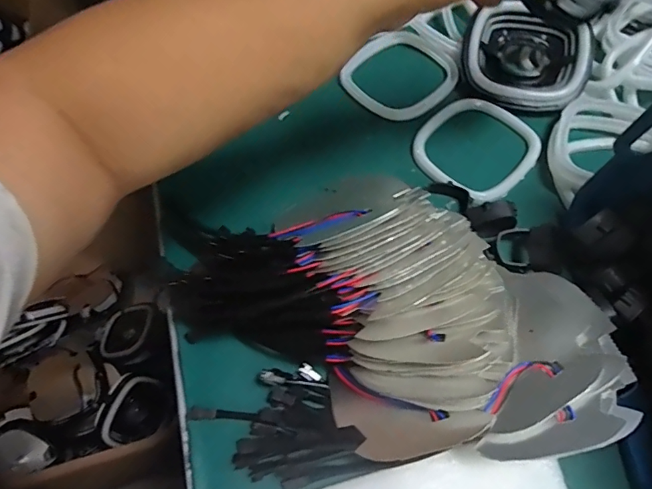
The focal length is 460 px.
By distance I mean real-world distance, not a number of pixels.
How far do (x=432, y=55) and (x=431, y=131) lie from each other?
11.6cm

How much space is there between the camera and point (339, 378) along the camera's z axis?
0.379 meters

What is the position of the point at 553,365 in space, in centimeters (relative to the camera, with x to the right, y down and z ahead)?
(16.6, 8.8, 33.8)

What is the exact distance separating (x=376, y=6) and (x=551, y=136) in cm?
30.8

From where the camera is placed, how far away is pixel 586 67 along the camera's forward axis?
1.682 feet

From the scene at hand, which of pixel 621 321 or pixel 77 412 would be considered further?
pixel 77 412

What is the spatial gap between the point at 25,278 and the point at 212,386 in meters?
0.191

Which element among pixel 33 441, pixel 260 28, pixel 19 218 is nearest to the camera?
pixel 19 218

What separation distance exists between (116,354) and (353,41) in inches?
34.48

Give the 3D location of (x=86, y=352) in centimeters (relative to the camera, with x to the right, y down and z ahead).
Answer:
(-49.6, 22.4, 95.7)

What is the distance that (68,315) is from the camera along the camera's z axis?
1.073m

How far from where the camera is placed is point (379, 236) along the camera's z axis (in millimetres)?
366

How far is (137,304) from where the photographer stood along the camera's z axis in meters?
1.040

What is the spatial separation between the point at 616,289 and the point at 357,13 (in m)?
0.294

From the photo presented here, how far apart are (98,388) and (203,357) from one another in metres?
0.615

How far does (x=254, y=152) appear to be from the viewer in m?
0.507

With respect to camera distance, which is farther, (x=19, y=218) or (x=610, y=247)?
(x=610, y=247)

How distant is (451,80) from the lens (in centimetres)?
54.7

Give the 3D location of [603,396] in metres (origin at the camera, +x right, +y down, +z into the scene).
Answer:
(0.197, 0.108, 0.328)

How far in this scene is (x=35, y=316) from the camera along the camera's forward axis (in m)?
1.026

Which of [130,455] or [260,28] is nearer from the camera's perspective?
[260,28]

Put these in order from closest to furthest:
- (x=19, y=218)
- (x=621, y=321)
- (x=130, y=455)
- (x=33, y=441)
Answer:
(x=19, y=218)
(x=621, y=321)
(x=130, y=455)
(x=33, y=441)

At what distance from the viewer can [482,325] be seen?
339 millimetres
